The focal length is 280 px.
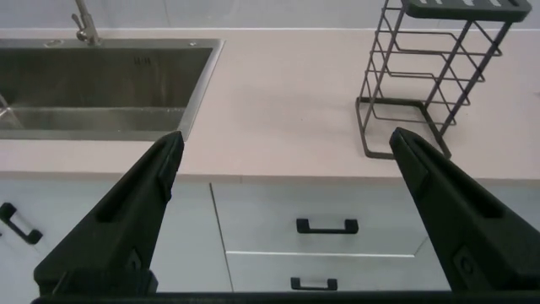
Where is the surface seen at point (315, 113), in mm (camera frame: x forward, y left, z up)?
(480, -80, 73)

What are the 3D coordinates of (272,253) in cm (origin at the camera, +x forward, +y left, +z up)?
(53.7, -0.6, -19.1)

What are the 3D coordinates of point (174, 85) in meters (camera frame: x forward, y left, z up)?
(0.740, 0.257, 0.189)

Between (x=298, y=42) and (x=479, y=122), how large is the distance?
0.456 m

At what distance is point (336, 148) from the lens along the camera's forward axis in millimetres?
412

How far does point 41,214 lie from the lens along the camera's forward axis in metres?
0.471

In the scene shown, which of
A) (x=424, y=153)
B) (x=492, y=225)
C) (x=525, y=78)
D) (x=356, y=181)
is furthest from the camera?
(x=525, y=78)

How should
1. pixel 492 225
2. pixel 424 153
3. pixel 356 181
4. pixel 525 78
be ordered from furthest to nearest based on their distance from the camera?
pixel 525 78 → pixel 356 181 → pixel 424 153 → pixel 492 225

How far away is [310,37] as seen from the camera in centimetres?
76.0

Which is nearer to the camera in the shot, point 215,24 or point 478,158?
point 478,158

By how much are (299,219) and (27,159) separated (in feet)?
1.369

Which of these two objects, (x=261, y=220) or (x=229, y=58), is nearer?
(x=261, y=220)

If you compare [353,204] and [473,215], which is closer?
[473,215]

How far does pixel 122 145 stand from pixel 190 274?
13.48 inches

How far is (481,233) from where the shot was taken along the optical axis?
74mm

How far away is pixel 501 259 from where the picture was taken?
0.219ft

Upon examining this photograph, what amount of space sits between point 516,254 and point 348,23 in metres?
0.865

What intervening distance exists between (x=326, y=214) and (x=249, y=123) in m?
0.195

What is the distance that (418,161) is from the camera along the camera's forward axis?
0.107 meters

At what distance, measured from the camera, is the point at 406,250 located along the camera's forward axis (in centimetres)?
52.6

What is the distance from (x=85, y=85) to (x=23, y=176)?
0.451 metres

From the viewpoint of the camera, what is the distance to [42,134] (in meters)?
0.433

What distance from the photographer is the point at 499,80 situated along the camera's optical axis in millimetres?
583
